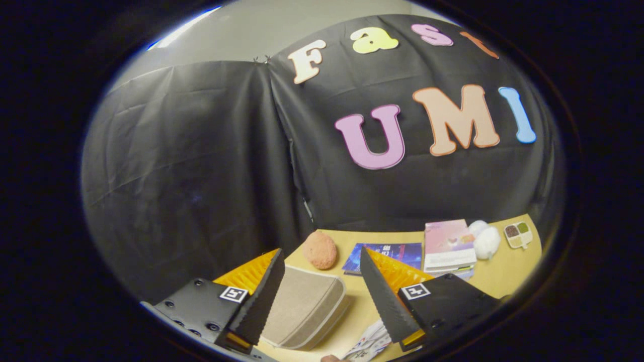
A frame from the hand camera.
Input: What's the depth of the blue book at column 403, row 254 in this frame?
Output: 470mm
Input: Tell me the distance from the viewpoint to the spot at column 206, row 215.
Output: 555mm
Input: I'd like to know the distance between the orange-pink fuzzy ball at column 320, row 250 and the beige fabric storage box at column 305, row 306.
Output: 313mm
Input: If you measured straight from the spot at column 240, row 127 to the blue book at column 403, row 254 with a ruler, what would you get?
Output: 947mm
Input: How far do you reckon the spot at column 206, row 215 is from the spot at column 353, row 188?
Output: 716mm
